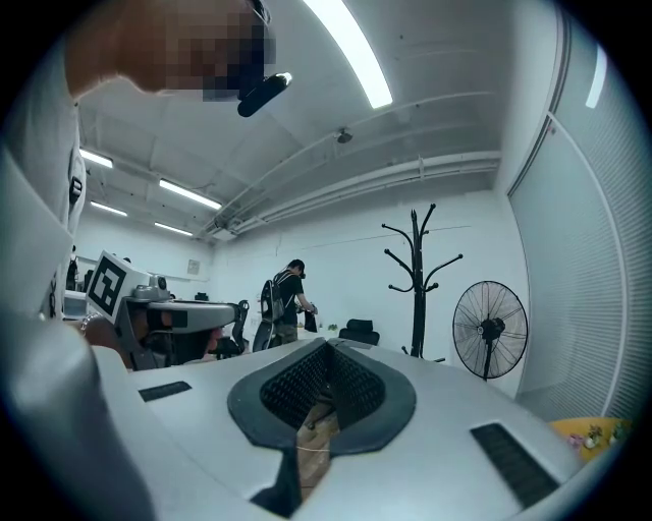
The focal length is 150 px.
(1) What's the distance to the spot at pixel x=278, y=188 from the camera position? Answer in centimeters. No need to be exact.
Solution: 297 centimeters.
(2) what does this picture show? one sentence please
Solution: a fisheye view from a gripper in a white office-like room, with a couple of people, some desks, a coat stand and a fan.
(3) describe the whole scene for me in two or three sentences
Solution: it's a wide fisheye view of a white-walled indoor space that looks like an office, with long ceiling lights and pipes overhead. a person in dark clothes with a backpack stands near the back wall, and someone with a blurred-out face leans in close at the upper left. there's also a dark coat stand, a black fan, some desks and chairs, and pale gripper parts with a dark centre piece in the foreground.
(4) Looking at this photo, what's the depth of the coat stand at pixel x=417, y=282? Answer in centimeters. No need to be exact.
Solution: 61 centimeters.
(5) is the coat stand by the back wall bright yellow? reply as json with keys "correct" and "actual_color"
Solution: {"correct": false, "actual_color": "black"}
